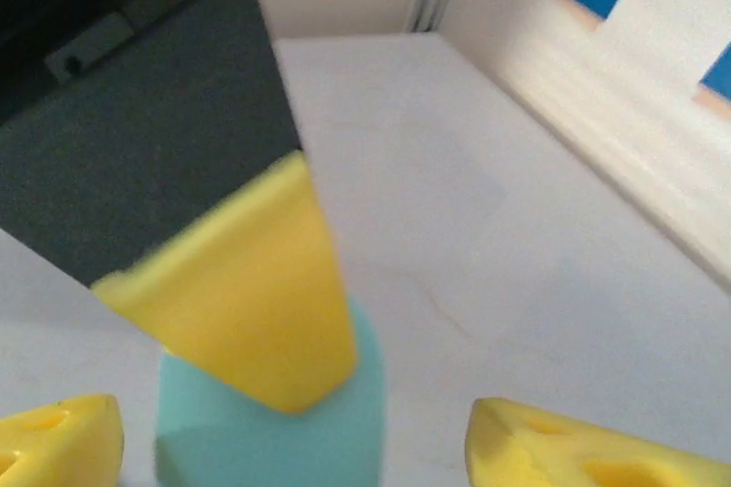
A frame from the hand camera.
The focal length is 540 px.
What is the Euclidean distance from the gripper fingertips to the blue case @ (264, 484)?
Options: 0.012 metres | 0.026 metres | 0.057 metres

0.012 metres

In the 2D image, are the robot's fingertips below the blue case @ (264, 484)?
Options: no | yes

no

